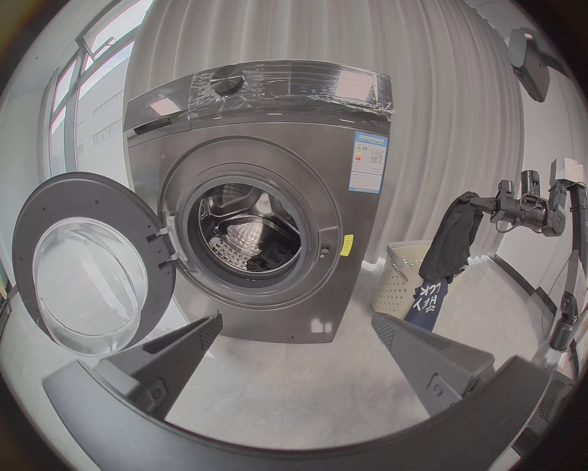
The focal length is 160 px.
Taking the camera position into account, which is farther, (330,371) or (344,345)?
(344,345)

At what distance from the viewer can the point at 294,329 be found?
19.94 inches

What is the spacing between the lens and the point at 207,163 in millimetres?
279

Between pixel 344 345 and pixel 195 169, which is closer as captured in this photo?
pixel 195 169

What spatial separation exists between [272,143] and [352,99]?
0.161 meters

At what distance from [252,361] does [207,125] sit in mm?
732

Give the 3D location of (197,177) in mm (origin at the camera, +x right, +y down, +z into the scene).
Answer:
(-204, -121, 292)

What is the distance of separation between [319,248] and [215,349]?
59.4 cm

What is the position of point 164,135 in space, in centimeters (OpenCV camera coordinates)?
(-26.9, -20.7, 23.8)

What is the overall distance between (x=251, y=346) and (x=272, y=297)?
0.311 m

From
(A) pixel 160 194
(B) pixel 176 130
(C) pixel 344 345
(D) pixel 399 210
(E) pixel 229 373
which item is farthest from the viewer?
(D) pixel 399 210

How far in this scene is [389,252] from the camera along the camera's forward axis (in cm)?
59.6

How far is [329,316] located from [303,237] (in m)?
0.297

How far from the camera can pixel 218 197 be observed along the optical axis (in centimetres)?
62.0

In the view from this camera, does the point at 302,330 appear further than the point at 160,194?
Yes

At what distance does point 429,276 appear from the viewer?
1.080ft

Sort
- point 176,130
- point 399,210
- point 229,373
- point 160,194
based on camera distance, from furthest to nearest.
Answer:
1. point 399,210
2. point 229,373
3. point 160,194
4. point 176,130

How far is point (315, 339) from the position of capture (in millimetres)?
541

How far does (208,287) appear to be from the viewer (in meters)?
0.438

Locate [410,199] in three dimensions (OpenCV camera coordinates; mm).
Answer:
(733, -221, 848)

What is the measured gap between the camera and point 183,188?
0.302 metres

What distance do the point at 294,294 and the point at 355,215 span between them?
0.270 m

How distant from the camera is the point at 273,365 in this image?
1.611ft
